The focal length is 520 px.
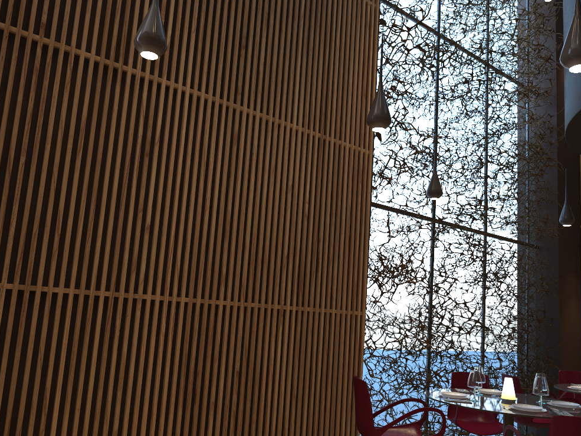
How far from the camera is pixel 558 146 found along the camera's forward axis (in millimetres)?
9224

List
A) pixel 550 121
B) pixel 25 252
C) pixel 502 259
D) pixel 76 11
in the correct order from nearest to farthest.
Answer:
pixel 25 252 → pixel 76 11 → pixel 502 259 → pixel 550 121

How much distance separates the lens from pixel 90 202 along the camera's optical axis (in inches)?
168

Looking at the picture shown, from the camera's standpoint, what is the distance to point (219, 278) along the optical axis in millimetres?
4918

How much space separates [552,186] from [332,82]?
5477 millimetres

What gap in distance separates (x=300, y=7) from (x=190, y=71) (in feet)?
5.68

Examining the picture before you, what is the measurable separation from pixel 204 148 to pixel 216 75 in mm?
777

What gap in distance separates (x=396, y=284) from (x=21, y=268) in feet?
13.7

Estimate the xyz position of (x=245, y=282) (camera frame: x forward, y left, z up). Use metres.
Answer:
(5.03, 0.43, -0.62)

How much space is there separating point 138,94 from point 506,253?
6.79 meters

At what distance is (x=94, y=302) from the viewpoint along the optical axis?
419 centimetres

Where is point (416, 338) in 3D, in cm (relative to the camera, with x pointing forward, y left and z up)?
(660, -161, -153)

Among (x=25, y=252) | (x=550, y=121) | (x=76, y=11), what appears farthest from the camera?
(x=550, y=121)

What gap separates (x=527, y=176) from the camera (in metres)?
9.40

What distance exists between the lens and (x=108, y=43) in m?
4.50

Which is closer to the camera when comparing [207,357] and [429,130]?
[207,357]

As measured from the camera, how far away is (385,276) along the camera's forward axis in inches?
248

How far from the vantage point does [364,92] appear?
20.9ft

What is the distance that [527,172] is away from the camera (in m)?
9.41

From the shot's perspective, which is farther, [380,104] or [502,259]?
[502,259]

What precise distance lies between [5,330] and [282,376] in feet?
8.38

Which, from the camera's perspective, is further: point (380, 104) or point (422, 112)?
point (422, 112)

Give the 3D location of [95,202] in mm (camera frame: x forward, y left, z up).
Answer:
(4236, 1571, 128)
